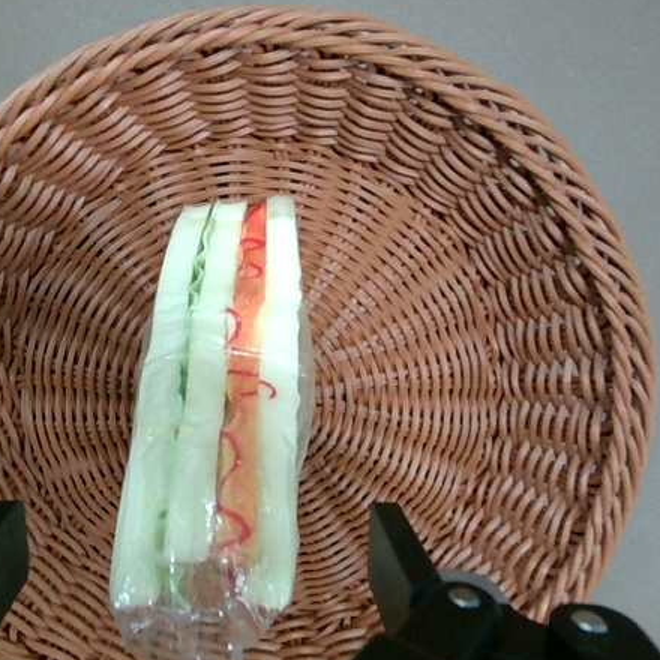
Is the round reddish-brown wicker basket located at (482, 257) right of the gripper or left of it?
right

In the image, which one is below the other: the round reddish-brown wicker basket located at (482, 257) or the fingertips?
the fingertips

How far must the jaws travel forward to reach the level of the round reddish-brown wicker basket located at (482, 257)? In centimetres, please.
9.6 centimetres

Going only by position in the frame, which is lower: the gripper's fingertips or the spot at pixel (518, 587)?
the spot at pixel (518, 587)

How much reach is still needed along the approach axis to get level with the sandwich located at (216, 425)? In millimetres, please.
7 millimetres

